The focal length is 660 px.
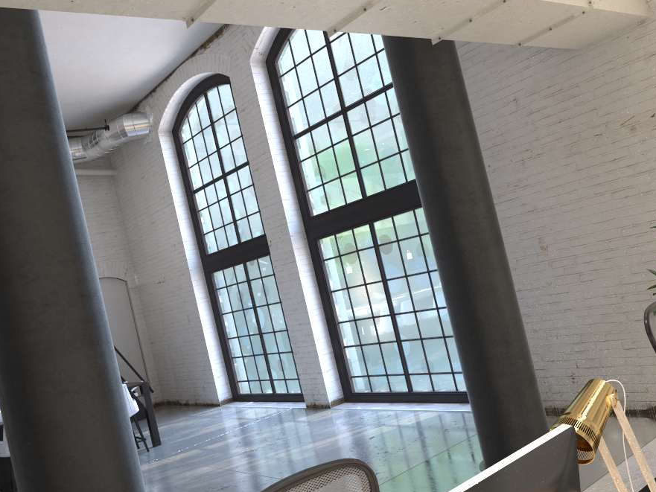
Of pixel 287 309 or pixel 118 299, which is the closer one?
pixel 287 309

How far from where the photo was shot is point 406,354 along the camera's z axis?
25.8 feet

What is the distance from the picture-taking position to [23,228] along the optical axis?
2.87 metres

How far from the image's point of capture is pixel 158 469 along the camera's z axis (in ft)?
24.5

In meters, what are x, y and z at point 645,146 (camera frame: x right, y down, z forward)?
(2.43, -0.76, 5.05)

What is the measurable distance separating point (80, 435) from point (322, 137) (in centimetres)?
610

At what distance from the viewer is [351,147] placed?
26.3ft

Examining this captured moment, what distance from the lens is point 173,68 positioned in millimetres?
10380

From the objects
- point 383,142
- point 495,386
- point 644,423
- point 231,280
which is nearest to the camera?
point 495,386

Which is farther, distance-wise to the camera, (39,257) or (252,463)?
(252,463)

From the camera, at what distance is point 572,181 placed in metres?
5.55

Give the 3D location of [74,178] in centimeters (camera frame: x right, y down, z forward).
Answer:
(-120, -32, 314)

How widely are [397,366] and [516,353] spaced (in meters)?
3.37

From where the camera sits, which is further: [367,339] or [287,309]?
[287,309]

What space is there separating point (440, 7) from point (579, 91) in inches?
86.6

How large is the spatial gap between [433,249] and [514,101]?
1782mm

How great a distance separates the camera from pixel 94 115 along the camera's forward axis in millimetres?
11766

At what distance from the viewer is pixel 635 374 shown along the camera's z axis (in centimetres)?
538

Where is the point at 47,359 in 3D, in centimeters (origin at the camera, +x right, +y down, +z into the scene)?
(-121, 49, 284)

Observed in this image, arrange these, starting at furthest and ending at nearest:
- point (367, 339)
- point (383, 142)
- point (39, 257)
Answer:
point (367, 339) → point (383, 142) → point (39, 257)

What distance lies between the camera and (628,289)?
5313 millimetres

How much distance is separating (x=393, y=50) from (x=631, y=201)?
7.27ft

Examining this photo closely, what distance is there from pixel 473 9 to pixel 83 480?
3222mm
